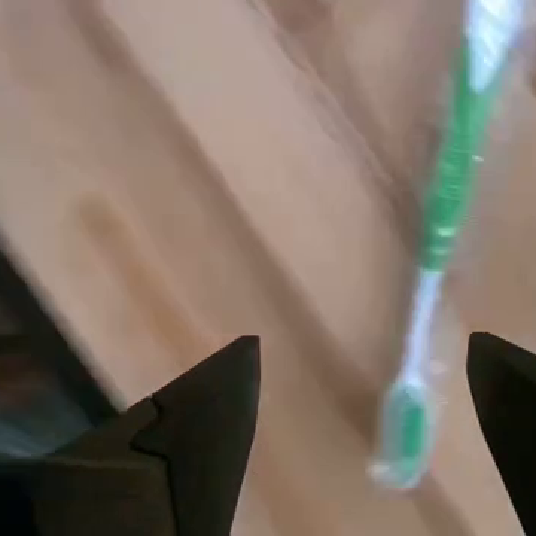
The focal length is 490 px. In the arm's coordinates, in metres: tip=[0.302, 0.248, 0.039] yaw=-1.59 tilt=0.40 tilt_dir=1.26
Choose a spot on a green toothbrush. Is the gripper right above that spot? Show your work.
Green toothbrush: pixel (445, 194)
Going straight down, the gripper lands at: (412, 297)
Error right in the picture ≈ 0.007 m
Error up in the picture ≈ 0.031 m
Picture right, in the arm's axes = (cos(yaw), sin(yaw)) = (cos(-1.59), sin(-1.59)) = (-0.019, -1.000)
Picture up, in the arm's axes = (-sin(yaw), cos(yaw)) = (1.000, -0.019)
Move = error right · picture right + error up · picture up = 0.007 · (-0.019, -1.000) + 0.031 · (1.000, -0.019) = (0.031, -0.008) m
Goal = tip + move = (0.302, 0.248) + (0.031, -0.008) = (0.333, 0.240) m
Distance to move = √(0.031² + (-0.008)²) = 0.032 m
Lined up (within 0.02 m)? 0.032 ≥ 0.02, so no
